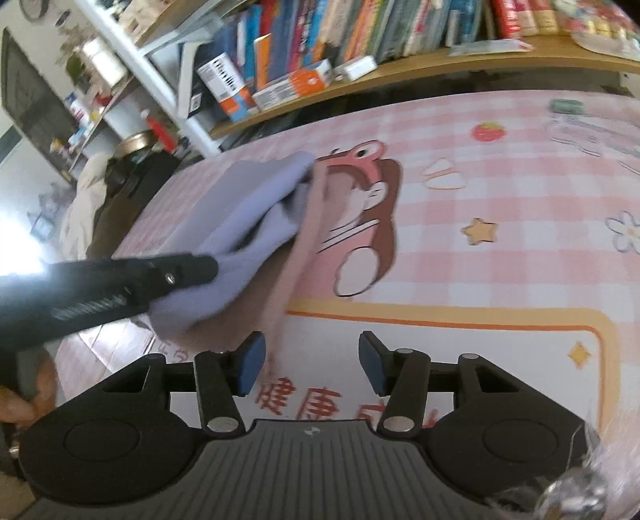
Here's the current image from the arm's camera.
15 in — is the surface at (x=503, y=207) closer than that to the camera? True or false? true
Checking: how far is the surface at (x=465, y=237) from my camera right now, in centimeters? 19.2
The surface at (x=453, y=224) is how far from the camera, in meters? 0.204
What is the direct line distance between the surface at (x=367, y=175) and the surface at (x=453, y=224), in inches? 4.6
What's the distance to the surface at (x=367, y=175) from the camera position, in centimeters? 29.1
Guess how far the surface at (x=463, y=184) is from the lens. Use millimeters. 221
